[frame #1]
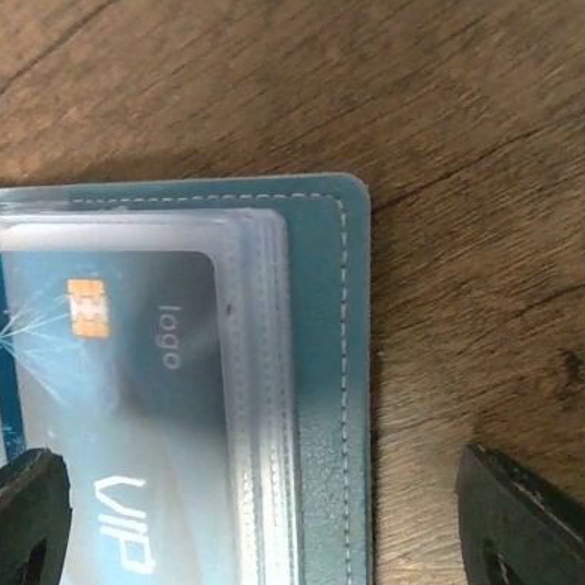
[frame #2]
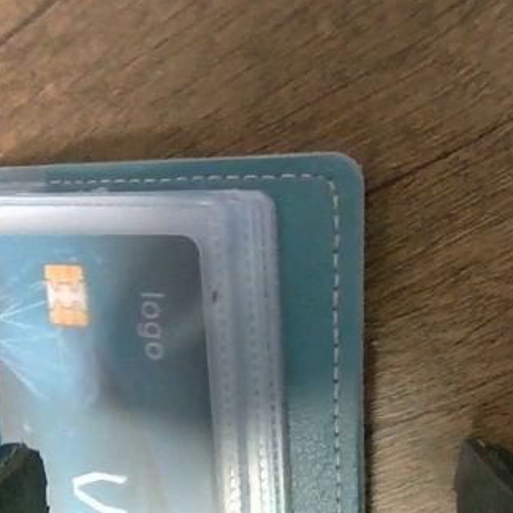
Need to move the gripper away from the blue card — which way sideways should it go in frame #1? right
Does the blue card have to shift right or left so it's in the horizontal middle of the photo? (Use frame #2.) right
